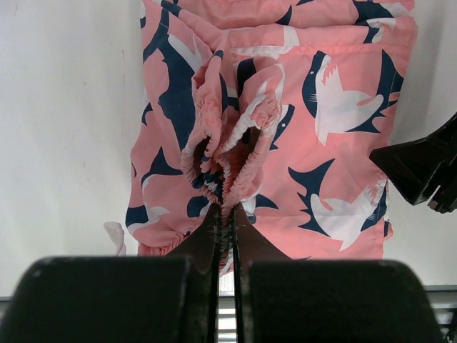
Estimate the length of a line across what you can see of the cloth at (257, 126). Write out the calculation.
True size ≈ 27.0 cm
Edge pixels: (141, 124), (391, 130)
Apparent size = √((391 - 141)² + (130 - 124)²) = 250 px
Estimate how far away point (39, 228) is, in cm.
36.8
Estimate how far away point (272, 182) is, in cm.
32.4
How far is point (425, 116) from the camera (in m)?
0.323
